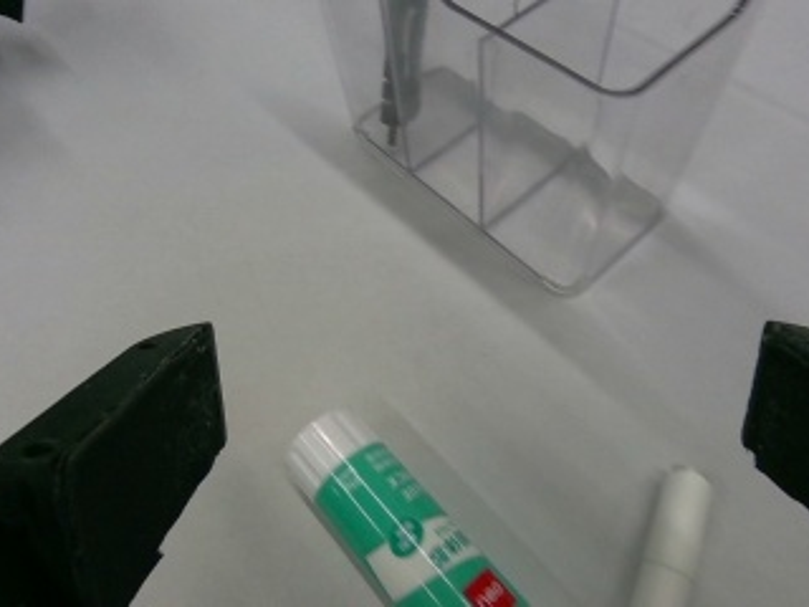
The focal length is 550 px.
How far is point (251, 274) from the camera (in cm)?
20.7
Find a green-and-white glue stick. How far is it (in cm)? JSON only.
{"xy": [431, 570], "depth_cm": 13.0}
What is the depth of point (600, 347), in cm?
18.2
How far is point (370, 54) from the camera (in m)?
0.185
